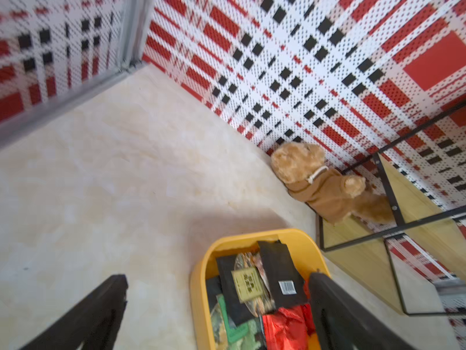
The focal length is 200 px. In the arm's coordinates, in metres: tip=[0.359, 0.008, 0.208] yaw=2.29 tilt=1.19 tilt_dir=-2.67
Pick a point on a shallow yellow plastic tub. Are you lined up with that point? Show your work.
Shallow yellow plastic tub: pixel (228, 246)
Spot straight below the gripper: (129, 312)
Gap right in the image ≈ 0.112 m
Gap up in the image ≈ 0.078 m
Image right, in the arm's axes = (cos(yaw), sin(yaw)) = (cos(2.29), sin(2.29)) = (-0.659, 0.752)
Image up, in the arm's axes = (-sin(yaw), cos(yaw)) = (-0.752, -0.659)
Move = gap right × image right + gap up × image up = 0.112 × (-0.659, 0.752) + 0.078 × (-0.752, -0.659) = (-0.132, 0.033) m
Goal = tip + move = (0.359, 0.008) + (-0.132, 0.033) = (0.227, 0.041) m
Length of the move = √((-0.132)² + 0.033²) = 0.136 m
Lined up (within 0.02 m)? 0.136 ≥ 0.02, so no
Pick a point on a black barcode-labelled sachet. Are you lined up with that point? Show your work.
Black barcode-labelled sachet: pixel (286, 285)
Spot straight below the gripper: (129, 312)
Gap right in the image ≈ 0.211 m
Gap up in the image ≈ 0.036 m
Image right, in the arm's axes = (cos(yaw), sin(yaw)) = (cos(2.29), sin(2.29)) = (-0.659, 0.752)
Image up, in the arm's axes = (-sin(yaw), cos(yaw)) = (-0.752, -0.659)
Move = gap right × image right + gap up × image up = 0.211 × (-0.659, 0.752) + 0.036 × (-0.752, -0.659) = (-0.166, 0.135) m
Goal = tip + move = (0.359, 0.008) + (-0.166, 0.135) = (0.193, 0.143) m
Length of the move = √((-0.166)² + 0.135²) = 0.214 m
Lined up (within 0.02 m)? 0.214 ≥ 0.02, so no
